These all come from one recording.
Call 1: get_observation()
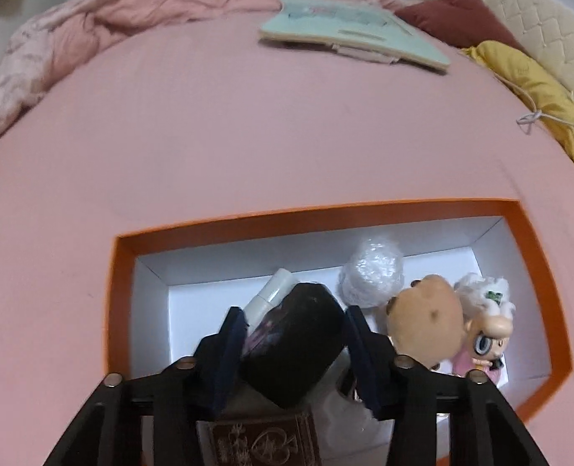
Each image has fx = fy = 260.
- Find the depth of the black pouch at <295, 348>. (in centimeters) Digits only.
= 11.0
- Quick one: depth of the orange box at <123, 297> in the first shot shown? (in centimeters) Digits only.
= 9.5
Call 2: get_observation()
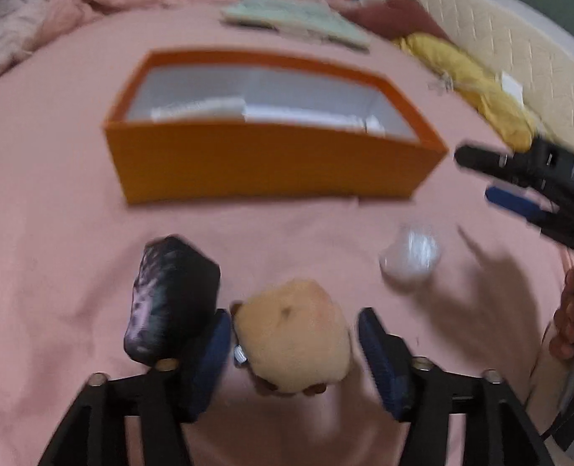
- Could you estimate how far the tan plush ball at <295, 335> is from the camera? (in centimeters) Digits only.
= 10.0
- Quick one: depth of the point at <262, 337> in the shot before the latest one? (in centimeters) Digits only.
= 11.2
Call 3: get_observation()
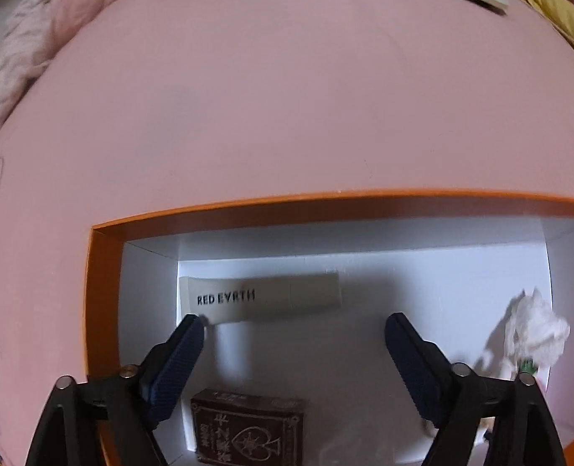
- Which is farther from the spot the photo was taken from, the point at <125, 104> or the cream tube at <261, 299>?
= point at <125, 104>
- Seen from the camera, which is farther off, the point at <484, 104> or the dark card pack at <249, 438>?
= point at <484, 104>
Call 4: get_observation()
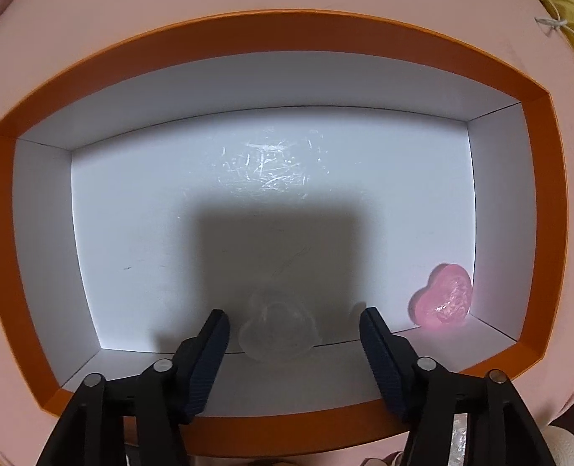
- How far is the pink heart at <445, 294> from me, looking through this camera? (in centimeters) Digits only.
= 12.2
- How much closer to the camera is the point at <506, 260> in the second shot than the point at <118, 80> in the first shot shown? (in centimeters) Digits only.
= 12.6
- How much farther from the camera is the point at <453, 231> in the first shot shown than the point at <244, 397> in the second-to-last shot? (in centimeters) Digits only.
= 4.0
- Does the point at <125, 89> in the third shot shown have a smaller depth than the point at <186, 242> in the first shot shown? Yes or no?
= no
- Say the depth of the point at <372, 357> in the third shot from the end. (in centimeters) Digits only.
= 8.3
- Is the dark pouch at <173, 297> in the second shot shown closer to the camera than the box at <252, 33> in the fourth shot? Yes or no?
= no
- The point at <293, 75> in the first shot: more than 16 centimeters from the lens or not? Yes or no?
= yes
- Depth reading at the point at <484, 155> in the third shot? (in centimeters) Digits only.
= 12.5
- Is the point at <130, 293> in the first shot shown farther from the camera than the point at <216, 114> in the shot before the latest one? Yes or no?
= no
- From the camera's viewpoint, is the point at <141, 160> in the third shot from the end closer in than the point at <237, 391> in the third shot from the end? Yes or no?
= no
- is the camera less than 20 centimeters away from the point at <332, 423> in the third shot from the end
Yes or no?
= yes
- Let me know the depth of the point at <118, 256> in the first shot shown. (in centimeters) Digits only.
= 9.7
